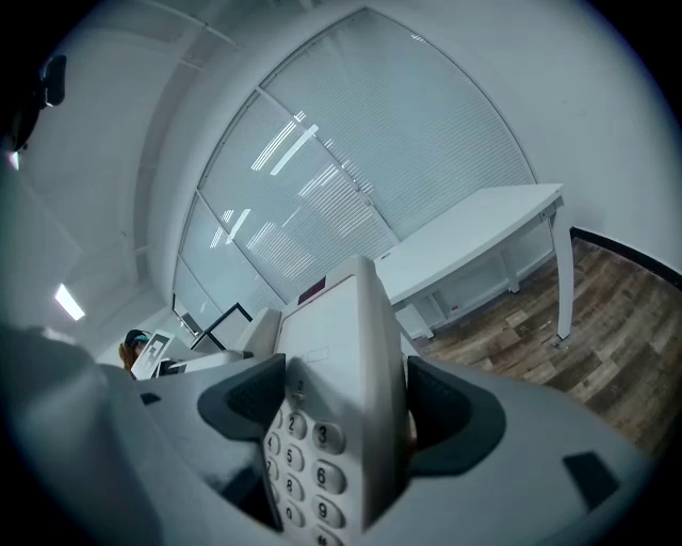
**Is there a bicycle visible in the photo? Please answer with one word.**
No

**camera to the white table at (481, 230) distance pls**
Approx. 42.0 cm

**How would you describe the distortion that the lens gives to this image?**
Strong fisheye distortion

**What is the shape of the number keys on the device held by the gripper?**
The number keys are rounded ovals.

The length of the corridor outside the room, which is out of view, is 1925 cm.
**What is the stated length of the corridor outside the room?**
The corridor outside the room is 1925 cm long.

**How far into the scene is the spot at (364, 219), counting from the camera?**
Approx. 101.3 cm

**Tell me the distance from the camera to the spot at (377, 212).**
Approx. 95.5 cm

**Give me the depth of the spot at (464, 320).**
Approx. 101.5 cm

